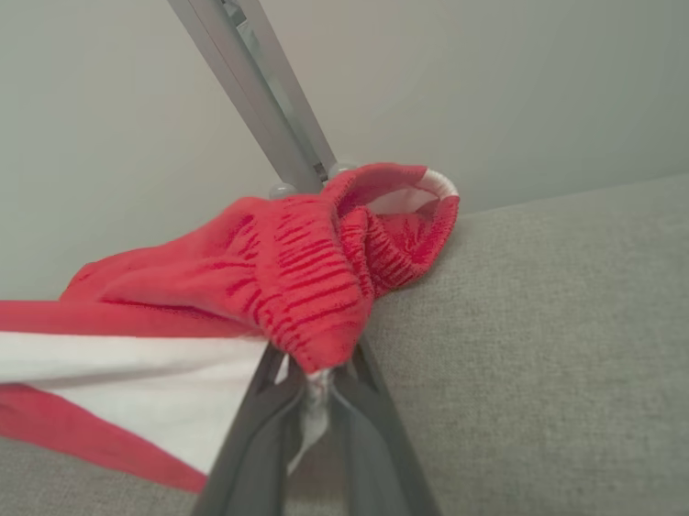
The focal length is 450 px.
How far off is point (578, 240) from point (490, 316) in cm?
4.8

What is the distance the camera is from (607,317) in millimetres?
150

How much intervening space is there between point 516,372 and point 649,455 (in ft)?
0.13

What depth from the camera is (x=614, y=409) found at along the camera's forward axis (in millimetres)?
126

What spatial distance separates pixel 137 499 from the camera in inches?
6.18

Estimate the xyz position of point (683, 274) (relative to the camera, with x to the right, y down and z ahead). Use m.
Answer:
(0.110, 0.006, 0.153)

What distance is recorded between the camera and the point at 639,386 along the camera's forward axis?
0.13 metres

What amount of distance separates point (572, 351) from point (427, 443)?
0.05 meters

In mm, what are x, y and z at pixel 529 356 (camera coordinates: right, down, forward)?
(59, 32, 148)

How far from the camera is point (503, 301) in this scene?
6.72 inches

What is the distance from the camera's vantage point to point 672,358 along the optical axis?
0.431 feet

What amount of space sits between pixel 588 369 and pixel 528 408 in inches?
0.85

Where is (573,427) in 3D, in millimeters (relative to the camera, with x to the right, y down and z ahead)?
(63, 47, 125)

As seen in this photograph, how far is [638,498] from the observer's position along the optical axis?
10.7 centimetres

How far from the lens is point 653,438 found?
116mm

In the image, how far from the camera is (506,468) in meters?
0.12
